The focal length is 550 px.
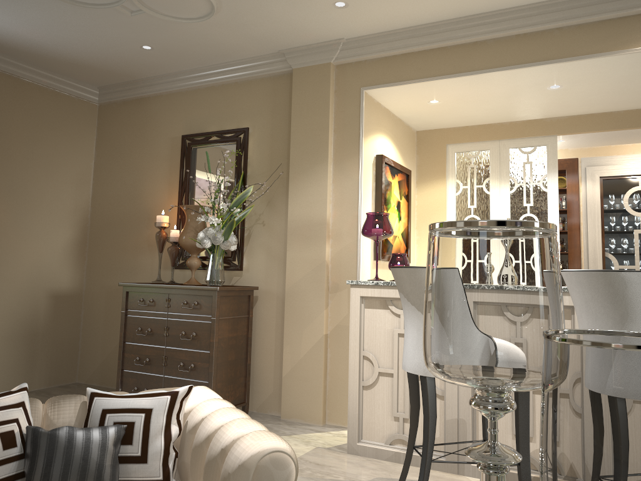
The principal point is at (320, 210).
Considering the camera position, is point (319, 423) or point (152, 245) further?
point (152, 245)

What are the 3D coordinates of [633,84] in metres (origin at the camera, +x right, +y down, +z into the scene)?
(1.85, -0.75, 3.28)

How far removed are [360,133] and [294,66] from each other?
2.23ft

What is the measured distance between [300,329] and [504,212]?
1.76m

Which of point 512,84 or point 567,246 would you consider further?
point 567,246

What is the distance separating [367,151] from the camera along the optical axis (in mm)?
3549

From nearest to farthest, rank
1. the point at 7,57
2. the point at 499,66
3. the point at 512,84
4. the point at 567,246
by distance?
the point at 499,66, the point at 512,84, the point at 7,57, the point at 567,246

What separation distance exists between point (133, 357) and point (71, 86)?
223 centimetres

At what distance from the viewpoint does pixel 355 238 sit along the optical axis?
11.2 feet

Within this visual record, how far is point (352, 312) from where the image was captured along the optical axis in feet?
9.47

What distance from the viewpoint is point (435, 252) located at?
1.00 m

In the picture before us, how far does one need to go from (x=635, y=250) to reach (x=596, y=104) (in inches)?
78.3

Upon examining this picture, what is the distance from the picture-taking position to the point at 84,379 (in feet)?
14.3

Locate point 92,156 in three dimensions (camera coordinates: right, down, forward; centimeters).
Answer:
(-188, -45, 459)

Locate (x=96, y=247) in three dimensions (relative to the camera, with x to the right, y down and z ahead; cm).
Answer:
(-180, 30, 446)

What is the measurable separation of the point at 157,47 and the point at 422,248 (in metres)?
2.42

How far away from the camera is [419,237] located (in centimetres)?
434

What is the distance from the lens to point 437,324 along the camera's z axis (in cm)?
97

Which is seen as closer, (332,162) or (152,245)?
(332,162)

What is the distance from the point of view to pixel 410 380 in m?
2.25

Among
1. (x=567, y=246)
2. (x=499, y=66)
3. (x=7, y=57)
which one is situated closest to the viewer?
(x=499, y=66)

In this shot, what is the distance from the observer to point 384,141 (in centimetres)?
381

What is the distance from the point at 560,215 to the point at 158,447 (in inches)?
196
